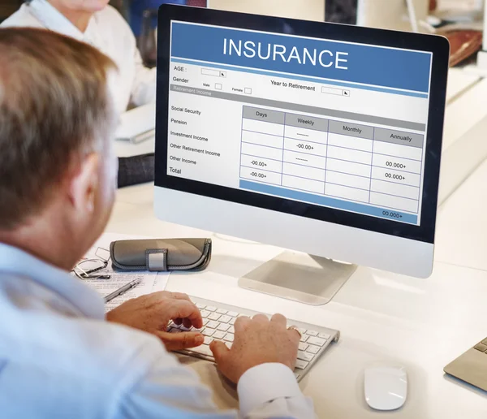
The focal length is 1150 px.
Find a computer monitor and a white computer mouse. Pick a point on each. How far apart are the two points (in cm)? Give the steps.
Computer monitor: pixel (300, 142), depth ~ 178.8 cm
White computer mouse: pixel (385, 387), depth ~ 159.1 cm
Gap in the image plane ~ 36.8 cm
Depth gap = 178.8 - 159.1 = 19.7 cm
Total distance = sqrt(gap in the image plane**2 + depth gap**2) = sqrt(36.8**2 + 19.7**2) = 41.7 cm
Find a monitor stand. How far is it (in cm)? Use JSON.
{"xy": [299, 278], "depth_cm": 190.1}
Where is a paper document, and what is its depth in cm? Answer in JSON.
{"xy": [122, 277], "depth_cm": 190.8}
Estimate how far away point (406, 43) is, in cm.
168.9
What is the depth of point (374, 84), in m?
1.72
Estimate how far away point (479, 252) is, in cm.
205.1
